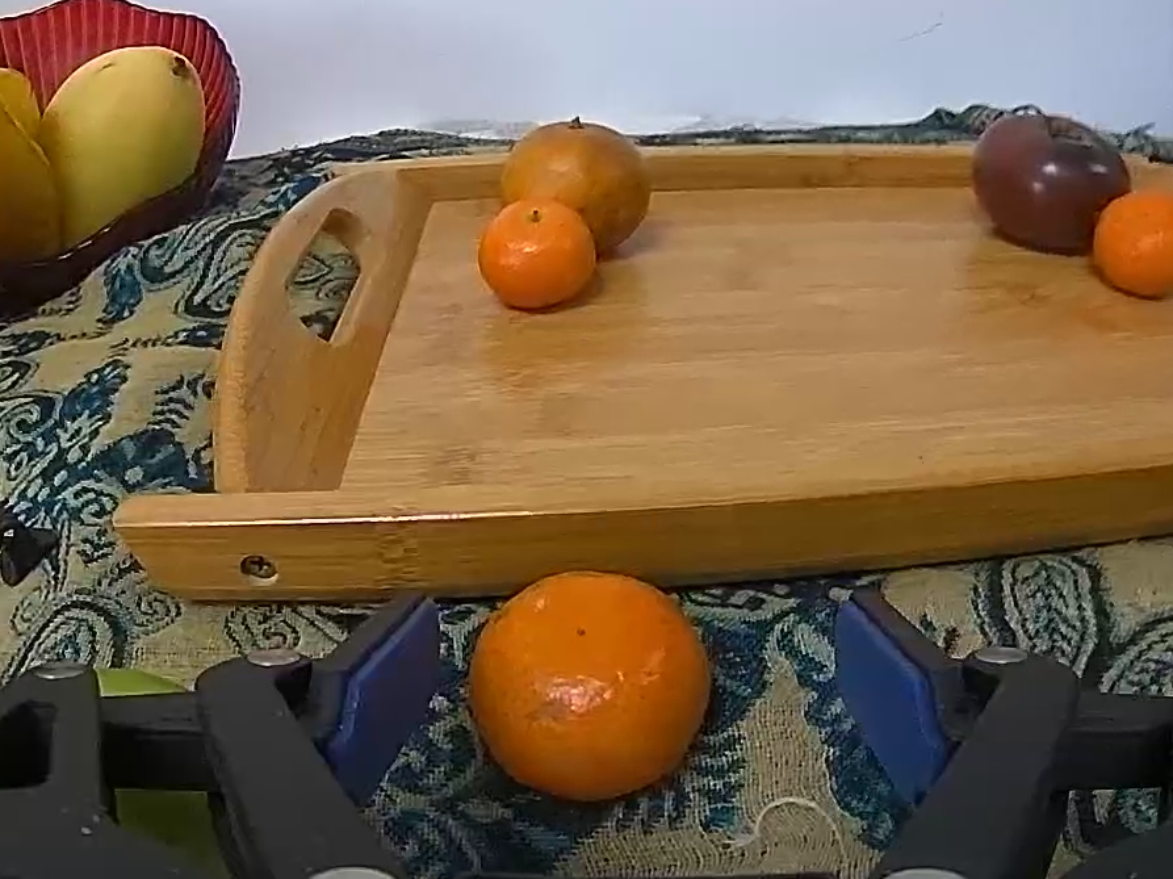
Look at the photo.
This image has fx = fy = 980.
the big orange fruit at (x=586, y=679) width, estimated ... 4 centimeters.
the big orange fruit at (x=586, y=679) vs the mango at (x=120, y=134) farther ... The mango.
